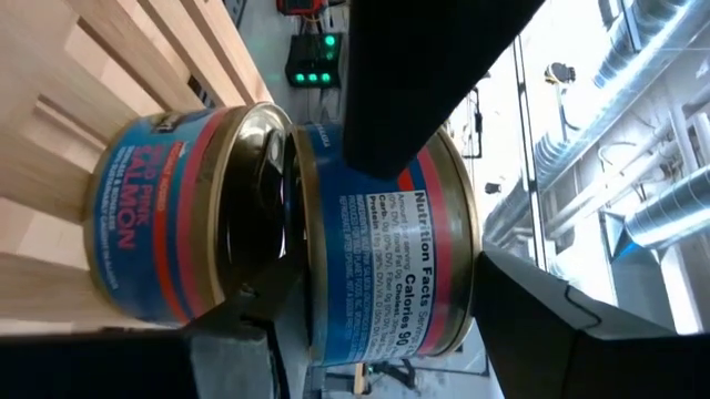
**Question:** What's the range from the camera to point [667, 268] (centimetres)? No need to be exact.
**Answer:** 259 cm

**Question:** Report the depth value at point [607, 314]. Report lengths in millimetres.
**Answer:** 61 mm

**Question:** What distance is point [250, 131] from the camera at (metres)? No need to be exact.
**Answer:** 0.11 m

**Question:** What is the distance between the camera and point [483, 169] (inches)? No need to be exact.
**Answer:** 157 in

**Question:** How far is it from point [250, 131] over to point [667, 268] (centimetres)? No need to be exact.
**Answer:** 343 cm

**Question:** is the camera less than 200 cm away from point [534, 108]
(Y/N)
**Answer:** N

